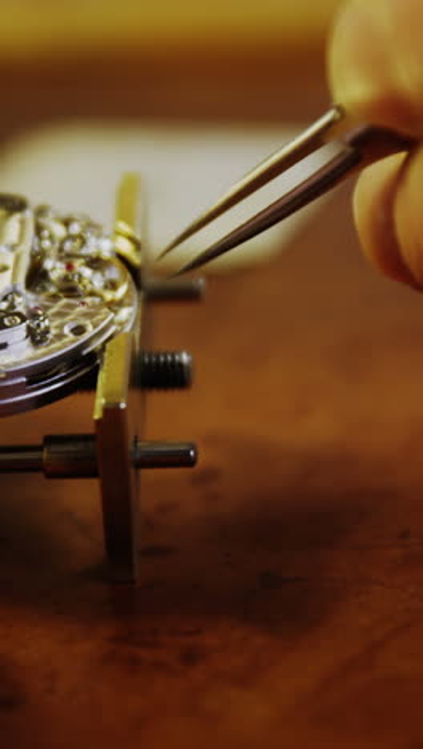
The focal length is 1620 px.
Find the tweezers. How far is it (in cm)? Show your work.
Location: (303, 189)
Opposite edges: (159, 256), (383, 128)
Apparent size = sqrt((383 - 159)^2 + (256 - 128)^2) = 258 px
Physical size ≈ 3.6 cm
Distance from the camera = focal length * physical size / apparent size = 1620 * 3.6 / 258 = 22.6 cm
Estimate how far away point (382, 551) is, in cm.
24.6
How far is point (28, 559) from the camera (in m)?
0.243
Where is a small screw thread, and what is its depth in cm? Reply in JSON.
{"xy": [165, 370], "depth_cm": 25.1}
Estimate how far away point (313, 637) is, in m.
0.228
